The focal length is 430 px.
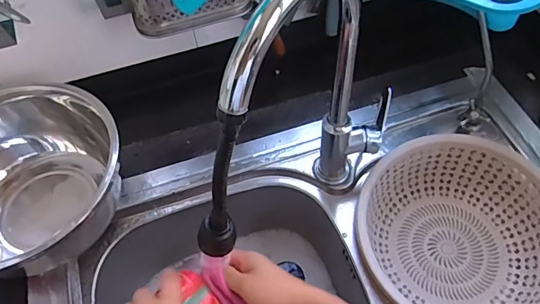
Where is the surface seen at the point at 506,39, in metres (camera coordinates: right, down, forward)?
(0.454, -0.215, 0.807)

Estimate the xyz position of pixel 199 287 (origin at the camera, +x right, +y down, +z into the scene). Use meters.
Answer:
(-0.077, 0.150, 0.478)

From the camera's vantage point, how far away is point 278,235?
0.799m

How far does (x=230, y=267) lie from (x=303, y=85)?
0.453 m

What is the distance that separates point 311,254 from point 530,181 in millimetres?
380

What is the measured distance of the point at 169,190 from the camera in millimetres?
667

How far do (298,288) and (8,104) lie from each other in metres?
0.423

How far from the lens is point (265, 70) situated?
31.43 inches

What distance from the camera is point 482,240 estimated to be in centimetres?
69.9

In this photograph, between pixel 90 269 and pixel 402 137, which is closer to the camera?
pixel 90 269

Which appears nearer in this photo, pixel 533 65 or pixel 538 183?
pixel 538 183

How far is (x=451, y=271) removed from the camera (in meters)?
0.674

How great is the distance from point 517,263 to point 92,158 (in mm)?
676

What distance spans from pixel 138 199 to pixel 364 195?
0.342 meters

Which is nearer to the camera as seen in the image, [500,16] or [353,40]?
[353,40]

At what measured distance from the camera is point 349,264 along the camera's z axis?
62.7 centimetres

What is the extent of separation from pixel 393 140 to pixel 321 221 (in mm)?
183

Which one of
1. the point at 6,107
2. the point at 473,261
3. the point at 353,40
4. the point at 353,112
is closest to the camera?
the point at 353,40

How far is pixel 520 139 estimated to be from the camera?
70.7 centimetres

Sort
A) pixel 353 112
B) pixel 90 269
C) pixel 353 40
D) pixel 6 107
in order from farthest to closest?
pixel 353 112, pixel 90 269, pixel 6 107, pixel 353 40

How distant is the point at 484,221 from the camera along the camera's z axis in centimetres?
71.6

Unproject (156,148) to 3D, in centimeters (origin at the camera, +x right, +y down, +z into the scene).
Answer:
(-18.7, -0.6, 71.9)

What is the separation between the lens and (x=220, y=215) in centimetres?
42.2
